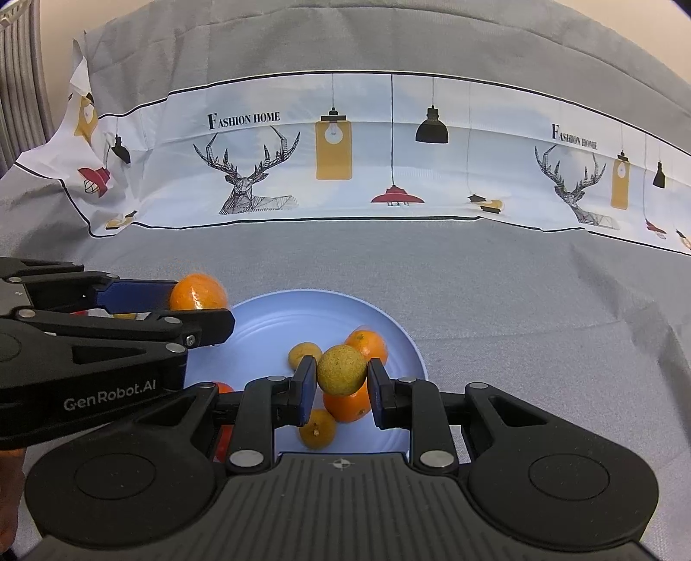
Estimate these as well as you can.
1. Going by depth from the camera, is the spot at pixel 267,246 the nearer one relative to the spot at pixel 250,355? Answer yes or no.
no
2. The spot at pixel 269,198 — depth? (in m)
approx. 0.49 m
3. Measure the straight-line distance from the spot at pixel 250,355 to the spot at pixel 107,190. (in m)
approx. 0.44 m
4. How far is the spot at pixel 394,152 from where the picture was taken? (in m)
approx. 0.51 m
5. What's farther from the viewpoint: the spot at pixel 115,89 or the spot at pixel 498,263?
the spot at pixel 115,89
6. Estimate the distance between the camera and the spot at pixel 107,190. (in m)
approx. 0.44 m
